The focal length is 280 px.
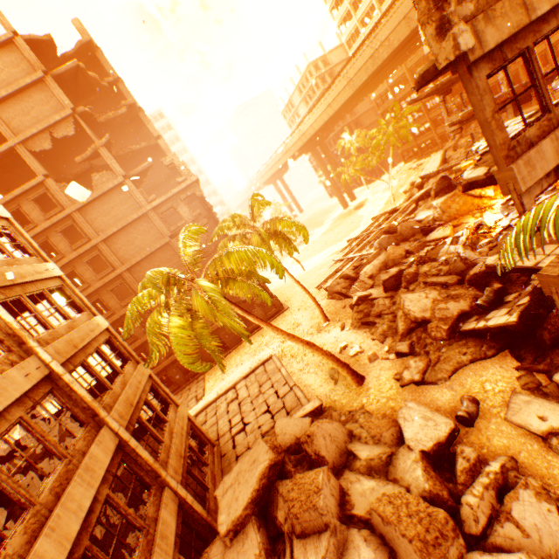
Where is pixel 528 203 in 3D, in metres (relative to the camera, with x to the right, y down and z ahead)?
(5.85, -1.77, 6.56)

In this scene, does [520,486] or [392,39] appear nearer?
[520,486]

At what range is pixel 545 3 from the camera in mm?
5965

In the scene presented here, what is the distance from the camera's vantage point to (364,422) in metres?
10.8

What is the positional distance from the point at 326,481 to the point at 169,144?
7615cm

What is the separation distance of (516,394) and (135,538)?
12.4 meters

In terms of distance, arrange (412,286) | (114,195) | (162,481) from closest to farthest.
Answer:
(162,481) → (412,286) → (114,195)

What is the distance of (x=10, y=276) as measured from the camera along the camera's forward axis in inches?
362

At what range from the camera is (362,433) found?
10438 millimetres

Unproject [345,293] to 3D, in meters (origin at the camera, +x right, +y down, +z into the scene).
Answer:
(5.00, 1.03, 21.20)

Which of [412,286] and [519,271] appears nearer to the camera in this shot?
[519,271]

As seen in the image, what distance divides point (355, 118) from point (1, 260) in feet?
251

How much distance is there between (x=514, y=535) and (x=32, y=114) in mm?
35324

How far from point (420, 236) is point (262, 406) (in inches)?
693

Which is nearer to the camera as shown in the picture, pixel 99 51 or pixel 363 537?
pixel 363 537

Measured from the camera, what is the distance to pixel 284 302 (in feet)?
105

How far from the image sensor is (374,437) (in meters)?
10.2

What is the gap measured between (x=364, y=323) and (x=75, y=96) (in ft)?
104

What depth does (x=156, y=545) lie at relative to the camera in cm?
760

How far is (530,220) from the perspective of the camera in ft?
9.06

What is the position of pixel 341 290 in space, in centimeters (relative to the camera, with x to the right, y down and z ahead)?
(513, 90, 2297)

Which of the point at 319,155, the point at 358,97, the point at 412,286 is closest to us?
the point at 412,286

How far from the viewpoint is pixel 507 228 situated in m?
10.1
